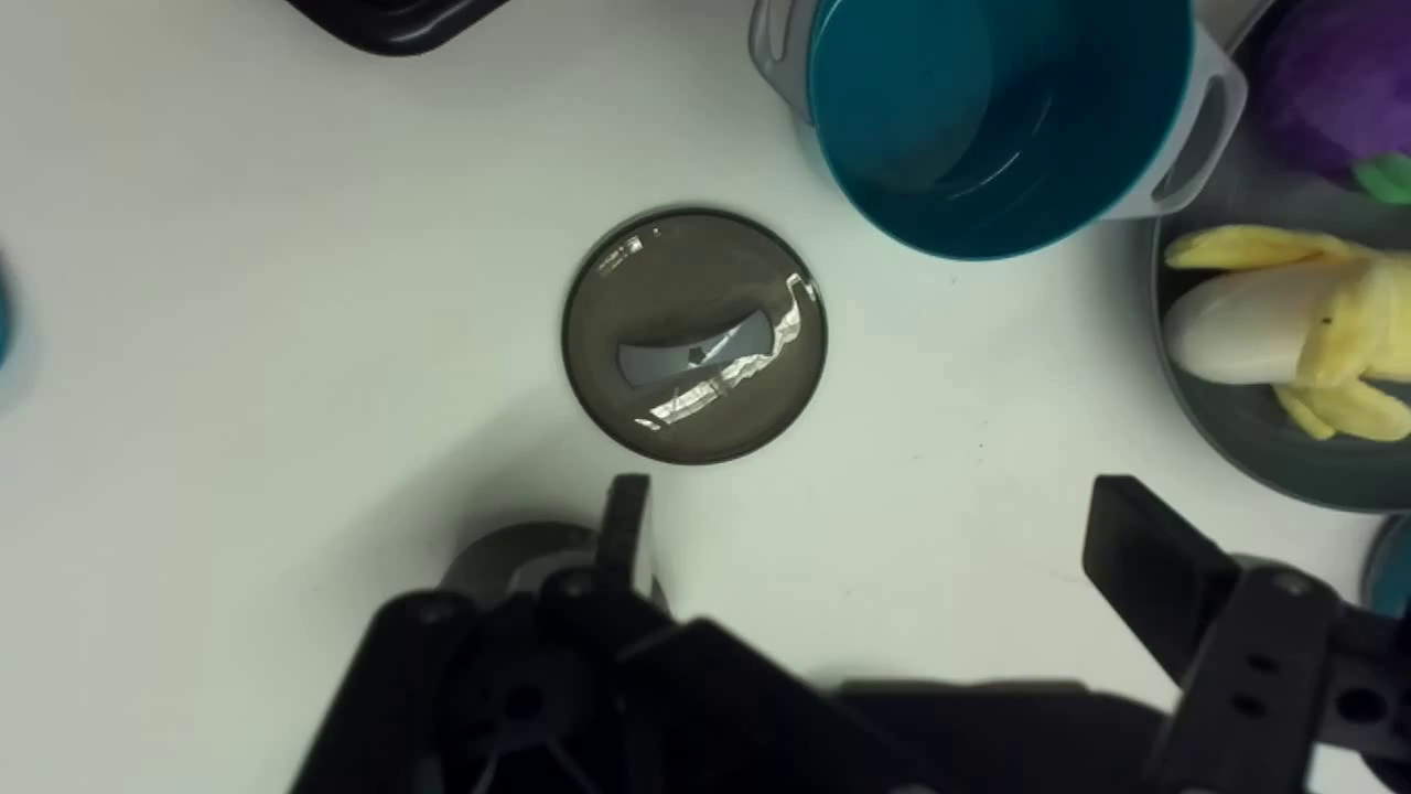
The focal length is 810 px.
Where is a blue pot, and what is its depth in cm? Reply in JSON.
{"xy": [997, 121], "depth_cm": 31.5}
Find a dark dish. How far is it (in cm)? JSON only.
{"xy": [1235, 425], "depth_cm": 35.1}
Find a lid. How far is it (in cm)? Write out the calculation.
Location: (693, 335)
Endpoints: (560, 335), (827, 335)
Apparent span = 827 - 560 = 267 px
True span: about 11.4 cm
Depth = focal length * true span / apparent span = 810 * 11.4 / 267 = 34.6 cm
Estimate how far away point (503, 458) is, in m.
0.366
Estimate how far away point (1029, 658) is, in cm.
41.9
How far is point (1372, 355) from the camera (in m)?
0.284
